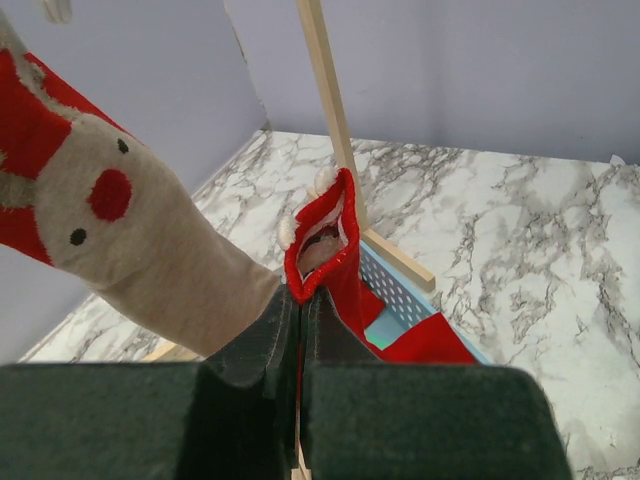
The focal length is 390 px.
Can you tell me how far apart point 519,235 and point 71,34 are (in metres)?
0.67

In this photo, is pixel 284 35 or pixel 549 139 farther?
pixel 284 35

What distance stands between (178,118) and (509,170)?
575 millimetres

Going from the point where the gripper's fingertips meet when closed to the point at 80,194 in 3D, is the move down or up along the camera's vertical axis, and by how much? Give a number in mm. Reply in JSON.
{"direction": "up", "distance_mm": 39}

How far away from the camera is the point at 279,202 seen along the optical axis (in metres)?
0.68

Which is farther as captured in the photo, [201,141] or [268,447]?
[201,141]

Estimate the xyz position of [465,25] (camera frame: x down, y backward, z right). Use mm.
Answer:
(-320, -566, 207)

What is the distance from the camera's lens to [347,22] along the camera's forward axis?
2.131ft

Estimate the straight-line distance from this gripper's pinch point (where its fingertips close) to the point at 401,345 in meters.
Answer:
0.22

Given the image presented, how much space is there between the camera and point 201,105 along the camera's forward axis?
0.75 m

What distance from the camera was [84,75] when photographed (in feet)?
1.85

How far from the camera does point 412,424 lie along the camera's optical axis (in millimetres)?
31

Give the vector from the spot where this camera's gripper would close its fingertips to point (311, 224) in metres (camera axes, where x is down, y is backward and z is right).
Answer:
(-0.027, -0.008, 0.002)

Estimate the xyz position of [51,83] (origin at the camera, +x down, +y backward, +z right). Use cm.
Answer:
(-5.9, -14.3, -10.0)

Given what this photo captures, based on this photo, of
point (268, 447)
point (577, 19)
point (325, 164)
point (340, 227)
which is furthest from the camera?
point (325, 164)

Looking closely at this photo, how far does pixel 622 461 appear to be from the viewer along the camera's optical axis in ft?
1.05

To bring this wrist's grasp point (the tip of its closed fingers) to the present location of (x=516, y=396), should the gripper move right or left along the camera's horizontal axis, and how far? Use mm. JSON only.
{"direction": "right", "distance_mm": 23}

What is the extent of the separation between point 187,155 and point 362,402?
78.5 centimetres

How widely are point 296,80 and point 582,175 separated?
0.54 meters

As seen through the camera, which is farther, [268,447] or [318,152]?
[318,152]

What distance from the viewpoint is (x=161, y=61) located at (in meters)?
0.66

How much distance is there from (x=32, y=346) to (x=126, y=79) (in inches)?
17.06

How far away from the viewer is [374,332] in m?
0.45

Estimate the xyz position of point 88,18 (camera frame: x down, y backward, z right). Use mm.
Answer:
(-322, -551, -334)

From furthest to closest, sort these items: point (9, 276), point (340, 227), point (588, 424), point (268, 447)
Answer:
1. point (9, 276)
2. point (588, 424)
3. point (340, 227)
4. point (268, 447)

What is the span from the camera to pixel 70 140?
145 millimetres

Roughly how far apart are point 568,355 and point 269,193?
1.665ft
